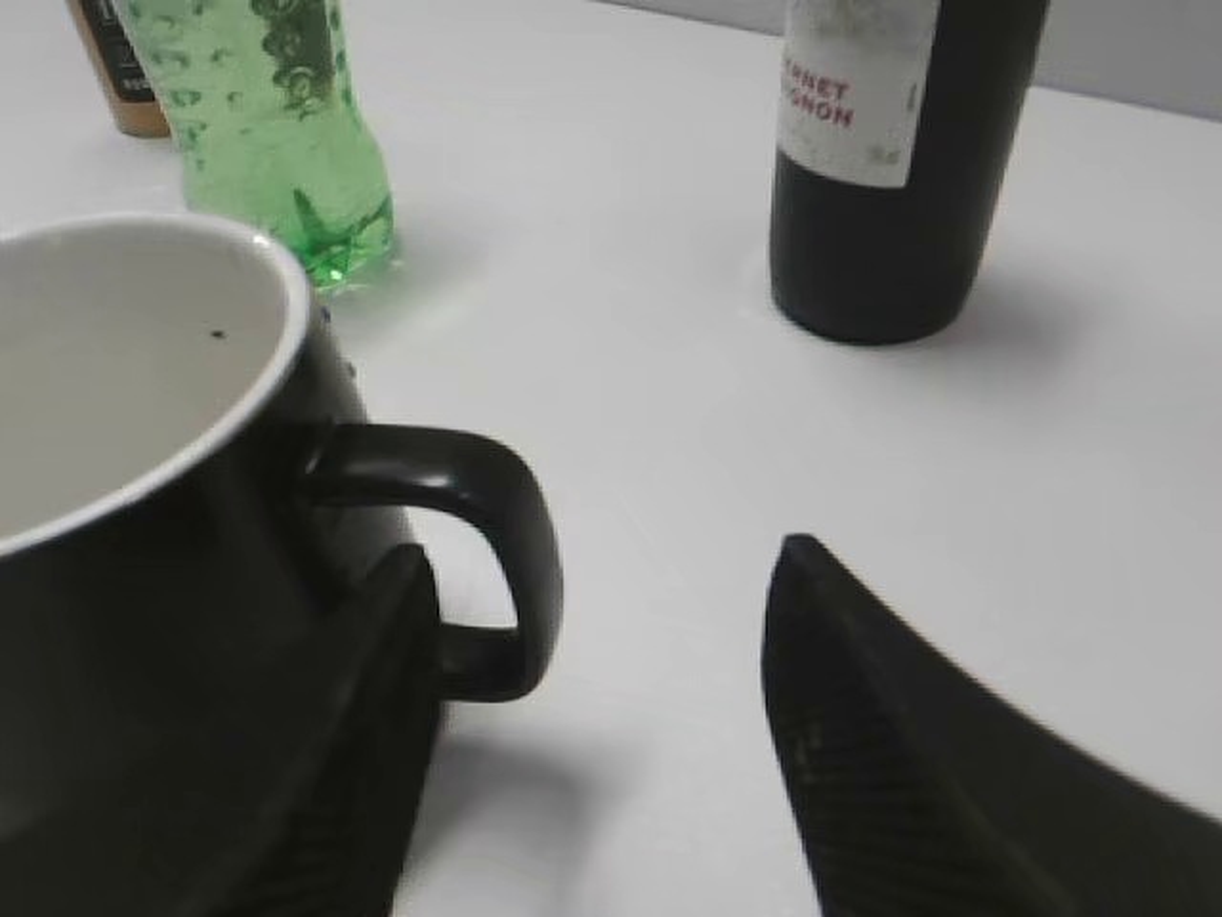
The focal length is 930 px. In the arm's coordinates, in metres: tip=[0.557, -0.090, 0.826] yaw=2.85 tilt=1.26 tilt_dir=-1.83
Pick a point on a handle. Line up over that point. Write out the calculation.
Handle: pixel (508, 554)
Spot straight below the gripper: (635, 829)
Offset right in the image: about -0.015 m
Offset up in the image: about 0.015 m
Image right, in the arm's axes = (cos(yaw), sin(yaw)) = (cos(2.85), sin(2.85)) = (-0.958, 0.287)
Image up, in the arm's axes = (-sin(yaw), cos(yaw)) = (-0.287, -0.958)
Move = offset right * image right + offset up * image up = -0.015 * (-0.958, 0.287) + 0.015 * (-0.287, -0.958) = (0.010, -0.019) m
Target = tip + move = (0.557, -0.090) + (0.010, -0.019) = (0.567, -0.109) m
Distance to move = sqrt(0.010^2 + (-0.019)^2) = 0.021 m
Lined up to begin with (within 0.02 m)? 0.021 >= 0.02, so no
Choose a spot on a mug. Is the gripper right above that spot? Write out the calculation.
Mug: pixel (132, 633)
Spot straight below the gripper: (635, 829)
Offset right in the image: about -0.055 m
Offset up in the image: about -0.006 m (as if seen from straight overhead; perspective puts the point's pixel above the landing spot)
Image right, in the arm's axes = (cos(yaw), sin(yaw)) = (cos(2.85), sin(2.85)) = (-0.958, 0.287)
Image up, in the arm's axes = (-sin(yaw), cos(yaw)) = (-0.287, -0.958)
Move = offset right * image right + offset up * image up = -0.055 * (-0.958, 0.287) + (-0.006) * (-0.287, -0.958) = (0.054, -0.010) m
Target = tip + move = (0.557, -0.090) + (0.054, -0.010) = (0.611, -0.100) m
Distance to move = sqrt(0.054^2 + (-0.010)^2) = 0.055 m
Lined up (within 0.02 m)? 0.055 >= 0.02, so no
